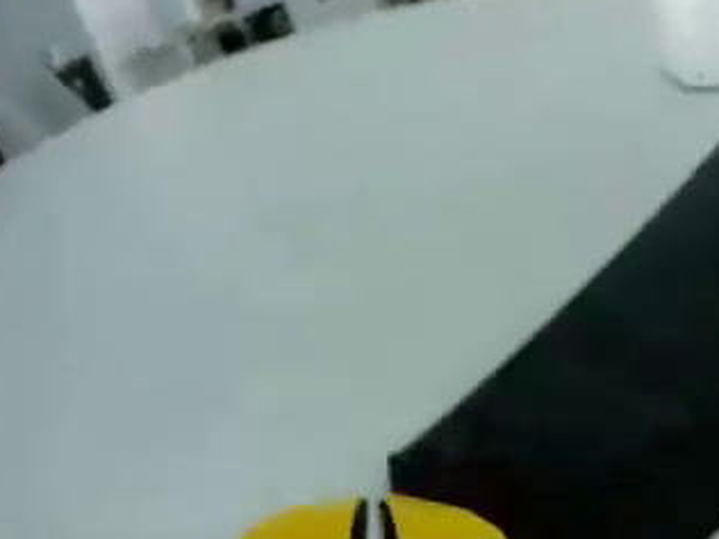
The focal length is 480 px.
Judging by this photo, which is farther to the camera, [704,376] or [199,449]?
[199,449]

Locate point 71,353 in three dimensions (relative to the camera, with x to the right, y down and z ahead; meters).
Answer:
(-0.189, 0.053, 0.274)

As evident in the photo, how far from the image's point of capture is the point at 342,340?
218 millimetres

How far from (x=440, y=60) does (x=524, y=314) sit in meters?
0.394

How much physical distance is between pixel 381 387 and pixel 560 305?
85mm

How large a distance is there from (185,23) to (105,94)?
1.734 feet

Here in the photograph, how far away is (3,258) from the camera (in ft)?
1.562

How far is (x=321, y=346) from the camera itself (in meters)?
0.219

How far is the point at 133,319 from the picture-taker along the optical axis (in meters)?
0.281

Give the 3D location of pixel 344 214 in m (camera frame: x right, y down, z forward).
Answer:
(-0.009, -0.034, 0.299)

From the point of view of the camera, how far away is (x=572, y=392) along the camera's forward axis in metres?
0.157

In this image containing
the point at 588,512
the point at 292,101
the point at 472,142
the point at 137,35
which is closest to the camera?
the point at 588,512

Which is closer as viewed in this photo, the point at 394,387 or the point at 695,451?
the point at 695,451

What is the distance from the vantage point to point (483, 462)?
0.147m

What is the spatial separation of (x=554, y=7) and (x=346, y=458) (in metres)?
0.706

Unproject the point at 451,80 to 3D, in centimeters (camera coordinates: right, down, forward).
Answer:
(8.9, -18.4, 44.1)

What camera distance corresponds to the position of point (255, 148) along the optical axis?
0.437 meters

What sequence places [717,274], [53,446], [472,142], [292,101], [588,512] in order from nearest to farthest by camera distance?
[588,512] → [717,274] → [53,446] → [472,142] → [292,101]

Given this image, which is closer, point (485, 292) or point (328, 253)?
point (485, 292)

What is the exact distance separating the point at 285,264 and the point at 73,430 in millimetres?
155

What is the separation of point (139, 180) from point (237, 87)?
0.858 feet

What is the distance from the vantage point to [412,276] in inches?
9.36

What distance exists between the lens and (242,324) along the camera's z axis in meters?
0.247
